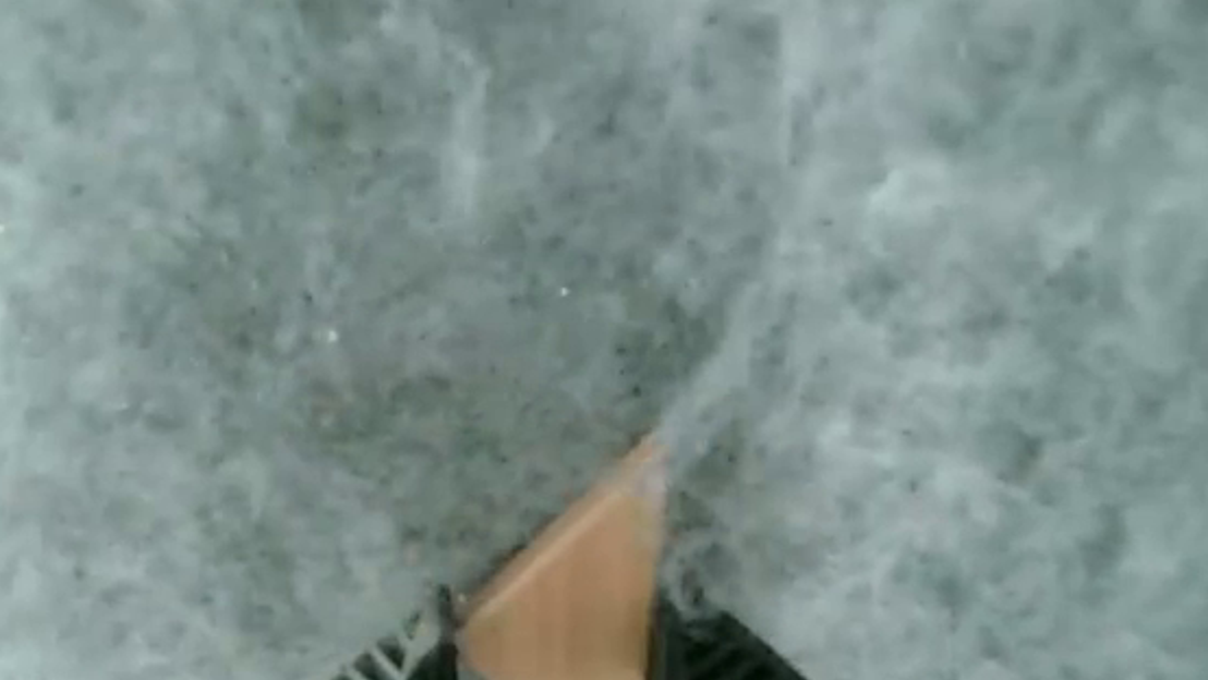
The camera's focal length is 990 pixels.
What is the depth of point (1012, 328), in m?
0.115
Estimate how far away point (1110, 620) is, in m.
0.123
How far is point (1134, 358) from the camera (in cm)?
11.6
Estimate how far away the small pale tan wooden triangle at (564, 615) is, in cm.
11.6
